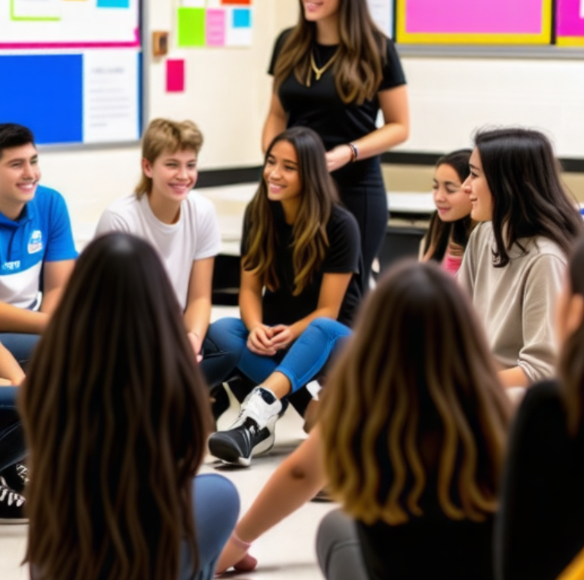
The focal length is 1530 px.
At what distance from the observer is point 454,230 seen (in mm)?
4132

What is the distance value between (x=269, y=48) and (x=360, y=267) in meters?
2.14

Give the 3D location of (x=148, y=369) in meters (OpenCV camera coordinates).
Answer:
(-0.24, 0.13, 2.53)

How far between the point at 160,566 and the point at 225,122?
385 centimetres

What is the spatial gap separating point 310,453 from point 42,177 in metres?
3.02

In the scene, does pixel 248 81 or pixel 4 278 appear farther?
pixel 248 81

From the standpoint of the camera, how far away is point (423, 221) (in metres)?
5.87

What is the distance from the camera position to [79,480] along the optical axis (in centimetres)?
256

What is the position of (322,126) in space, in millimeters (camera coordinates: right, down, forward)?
(94, -509, 4759)

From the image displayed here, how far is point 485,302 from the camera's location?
351cm

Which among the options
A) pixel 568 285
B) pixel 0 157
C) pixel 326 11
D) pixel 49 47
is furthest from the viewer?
pixel 49 47

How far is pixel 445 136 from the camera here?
621 centimetres

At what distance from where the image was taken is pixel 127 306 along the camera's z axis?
2527mm

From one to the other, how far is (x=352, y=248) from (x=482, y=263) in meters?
0.81

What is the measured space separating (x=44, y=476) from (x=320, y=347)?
1.62m

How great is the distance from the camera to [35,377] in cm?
258

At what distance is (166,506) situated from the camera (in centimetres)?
259

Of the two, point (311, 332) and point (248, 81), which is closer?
point (311, 332)

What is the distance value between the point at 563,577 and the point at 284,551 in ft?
5.51

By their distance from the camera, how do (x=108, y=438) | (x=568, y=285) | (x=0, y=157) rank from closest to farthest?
(x=568, y=285) < (x=108, y=438) < (x=0, y=157)

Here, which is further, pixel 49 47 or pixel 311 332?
pixel 49 47

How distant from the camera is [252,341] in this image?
426 centimetres

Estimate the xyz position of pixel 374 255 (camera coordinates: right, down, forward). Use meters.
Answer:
(0.26, -0.11, 4.78)
